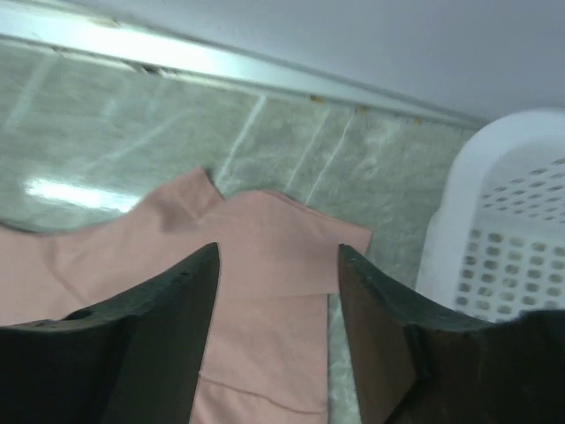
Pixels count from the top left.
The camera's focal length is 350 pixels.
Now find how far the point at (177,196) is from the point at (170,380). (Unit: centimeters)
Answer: 16 cm
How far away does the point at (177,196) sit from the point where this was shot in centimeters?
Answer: 24 cm
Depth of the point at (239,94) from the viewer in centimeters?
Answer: 24 cm
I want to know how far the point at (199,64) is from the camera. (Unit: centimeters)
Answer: 24 cm
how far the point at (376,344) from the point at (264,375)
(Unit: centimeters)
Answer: 18 cm
